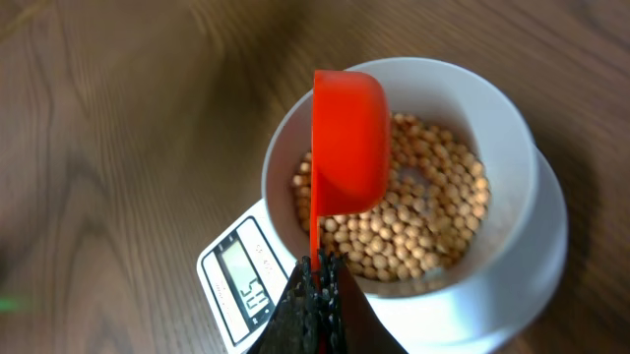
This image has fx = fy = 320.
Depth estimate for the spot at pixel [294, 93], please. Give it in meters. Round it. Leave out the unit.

0.30

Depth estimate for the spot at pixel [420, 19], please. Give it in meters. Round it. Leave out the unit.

0.29

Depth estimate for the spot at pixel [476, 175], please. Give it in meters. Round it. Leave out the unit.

0.16

